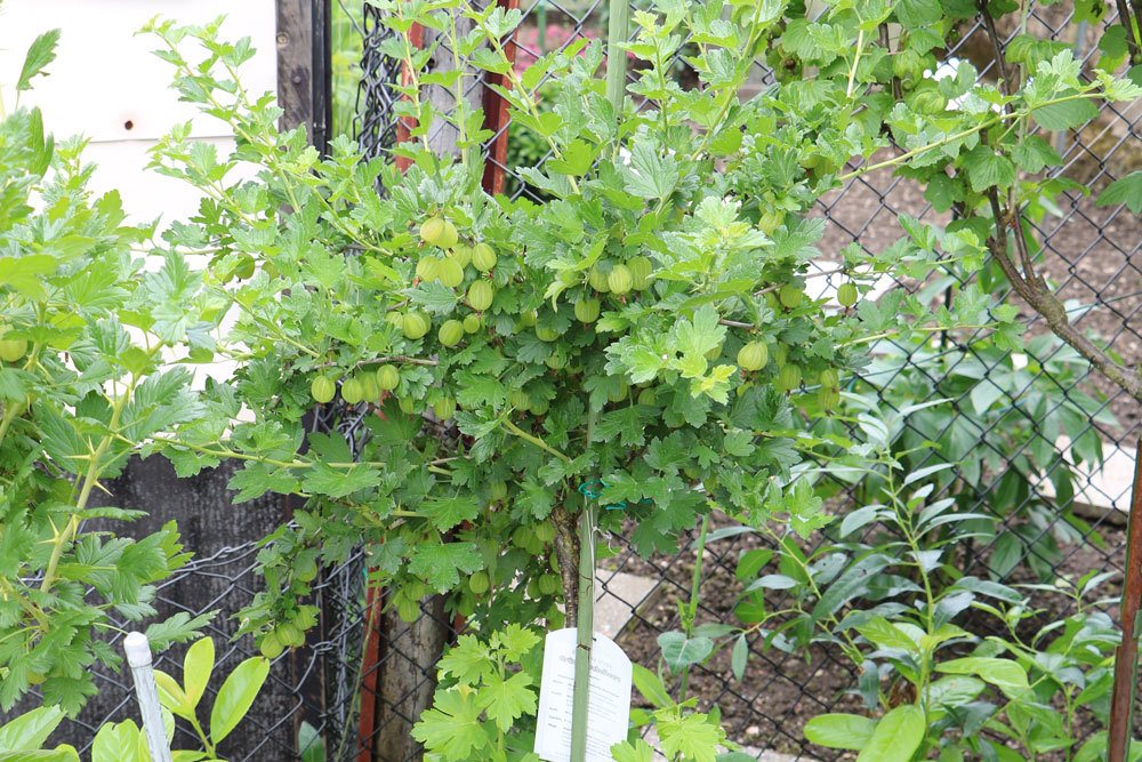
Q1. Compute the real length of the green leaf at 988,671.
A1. ~0.10 m

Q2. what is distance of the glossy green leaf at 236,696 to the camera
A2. ~1.51 m

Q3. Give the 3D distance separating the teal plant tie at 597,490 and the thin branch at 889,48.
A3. ~0.51 m

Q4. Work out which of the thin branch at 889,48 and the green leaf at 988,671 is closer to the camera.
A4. The thin branch

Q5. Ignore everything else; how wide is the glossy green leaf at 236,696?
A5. ~0.03 m

